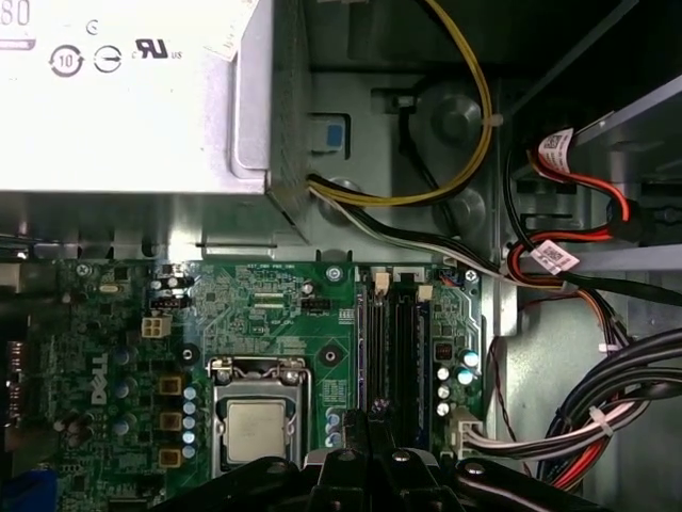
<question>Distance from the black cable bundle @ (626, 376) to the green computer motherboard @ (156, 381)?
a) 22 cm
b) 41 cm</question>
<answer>a</answer>
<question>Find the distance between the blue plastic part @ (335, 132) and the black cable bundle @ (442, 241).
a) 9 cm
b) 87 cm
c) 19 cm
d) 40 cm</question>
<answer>a</answer>
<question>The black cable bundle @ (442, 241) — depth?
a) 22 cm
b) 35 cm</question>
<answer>a</answer>
